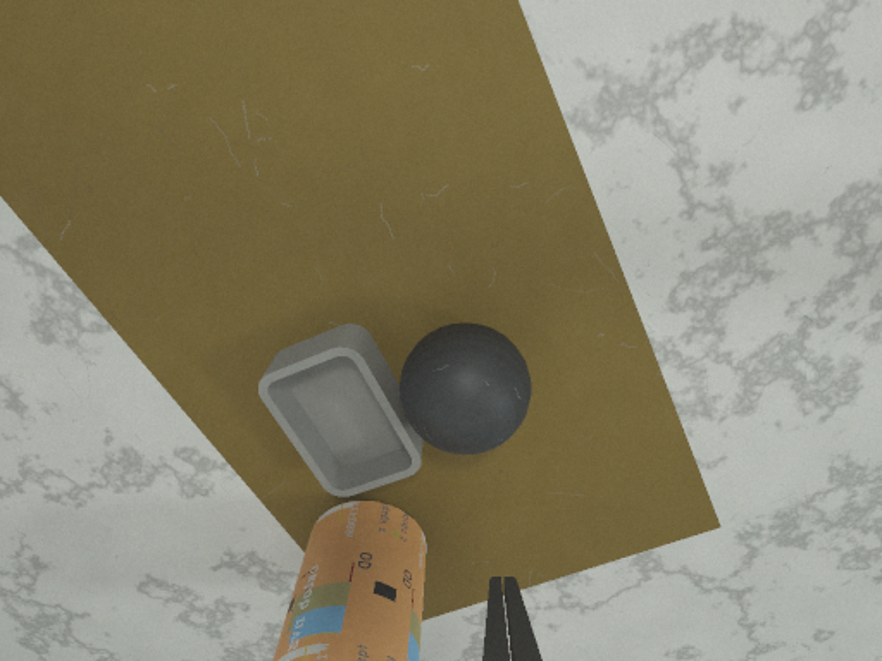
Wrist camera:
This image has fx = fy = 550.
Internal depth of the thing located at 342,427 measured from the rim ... 1.9 centimetres
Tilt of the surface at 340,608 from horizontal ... 90°
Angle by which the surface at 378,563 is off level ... 90°
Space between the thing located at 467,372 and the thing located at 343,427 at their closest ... 0.8 centimetres
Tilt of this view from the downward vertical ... 27°
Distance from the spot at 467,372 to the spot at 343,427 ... 9.6 centimetres
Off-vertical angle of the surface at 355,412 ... 90°
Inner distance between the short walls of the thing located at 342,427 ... 6.9 centimetres
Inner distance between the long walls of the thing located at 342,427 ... 4.4 centimetres
